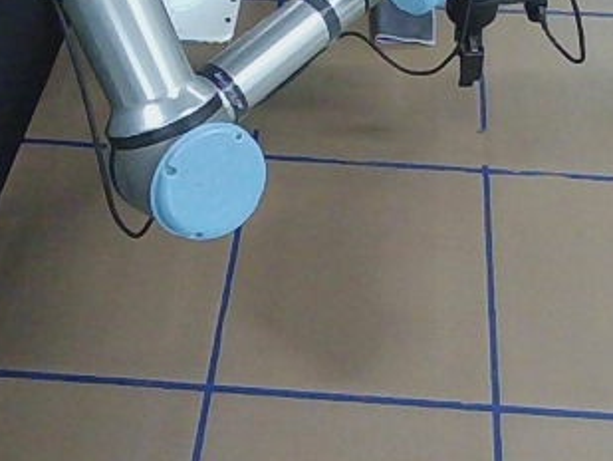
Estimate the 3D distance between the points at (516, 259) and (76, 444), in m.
0.686
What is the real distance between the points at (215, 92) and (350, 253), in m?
0.500
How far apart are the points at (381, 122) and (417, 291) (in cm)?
33.5
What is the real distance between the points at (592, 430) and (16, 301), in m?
0.847
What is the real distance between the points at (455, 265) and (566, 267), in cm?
17.3
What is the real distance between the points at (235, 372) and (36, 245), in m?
0.388
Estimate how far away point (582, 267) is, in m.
1.134
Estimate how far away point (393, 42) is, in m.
1.407
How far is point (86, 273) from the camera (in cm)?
112.7
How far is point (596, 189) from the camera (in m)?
1.217
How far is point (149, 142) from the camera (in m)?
0.672
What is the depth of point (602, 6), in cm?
147.2
